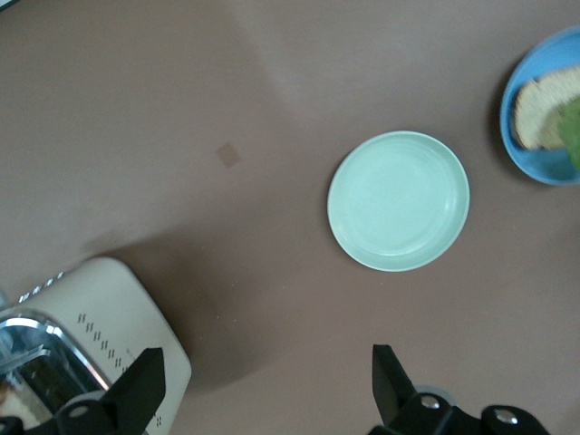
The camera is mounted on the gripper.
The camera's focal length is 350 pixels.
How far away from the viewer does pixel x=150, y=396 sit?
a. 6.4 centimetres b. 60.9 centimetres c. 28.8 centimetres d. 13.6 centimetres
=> d. 13.6 centimetres
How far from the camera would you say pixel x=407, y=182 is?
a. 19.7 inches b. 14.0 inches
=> a. 19.7 inches
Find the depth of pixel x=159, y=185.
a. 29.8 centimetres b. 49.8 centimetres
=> b. 49.8 centimetres
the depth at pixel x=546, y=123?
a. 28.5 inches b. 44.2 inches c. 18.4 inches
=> c. 18.4 inches
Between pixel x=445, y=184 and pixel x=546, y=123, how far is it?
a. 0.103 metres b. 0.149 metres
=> b. 0.149 metres
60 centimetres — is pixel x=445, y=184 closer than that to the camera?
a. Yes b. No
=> a. Yes
